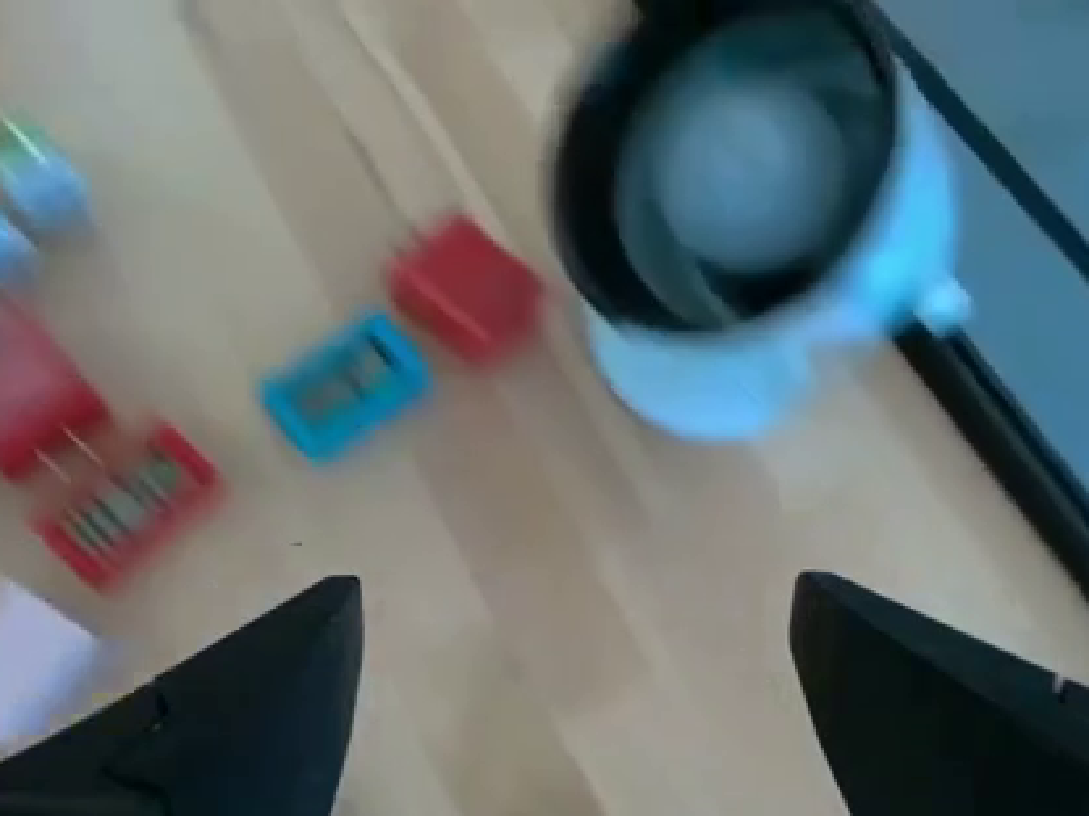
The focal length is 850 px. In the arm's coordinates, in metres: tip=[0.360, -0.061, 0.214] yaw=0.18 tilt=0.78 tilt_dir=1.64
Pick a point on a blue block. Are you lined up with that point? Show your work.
Blue block: pixel (358, 381)
Spot straight below the gripper: (465, 761)
Offset right in the image ~ -0.051 m
Offset up in the image ~ 0.150 m
Image right, in the arm's axes = (cos(yaw), sin(yaw)) = (cos(0.18), sin(0.18)) = (0.984, 0.179)
Image up, in the arm's axes = (-sin(yaw), cos(yaw)) = (-0.179, 0.984)
Move = offset right * image right + offset up * image up = -0.051 * (0.984, 0.179) + 0.150 * (-0.179, 0.984) = (-0.077, 0.138) m
New position = tip + move = (0.360, -0.061) + (-0.077, 0.138) = (0.283, 0.077) m
Length of the move = sqrt((-0.077)**2 + 0.138**2) = 0.158 m
Lined up (within 0.02 m)? 0.158 >= 0.02, so no
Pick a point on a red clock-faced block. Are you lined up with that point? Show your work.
Red clock-faced block: pixel (463, 287)
Spot straight below the gripper: (465, 761)
Offset right in the image ~ -0.009 m
Offset up in the image ~ 0.191 m
Image right, in the arm's axes = (cos(yaw), sin(yaw)) = (cos(0.18), sin(0.18)) = (0.984, 0.179)
Image up, in the arm's axes = (-sin(yaw), cos(yaw)) = (-0.179, 0.984)
Move = offset right * image right + offset up * image up = -0.009 * (0.984, 0.179) + 0.191 * (-0.179, 0.984) = (-0.043, 0.186) m
New position = tip + move = (0.360, -0.061) + (-0.043, 0.186) = (0.317, 0.125) m
Length of the move = sqrt((-0.043)**2 + 0.186**2) = 0.191 m
Lined up (within 0.02 m)? 0.191 >= 0.02, so no
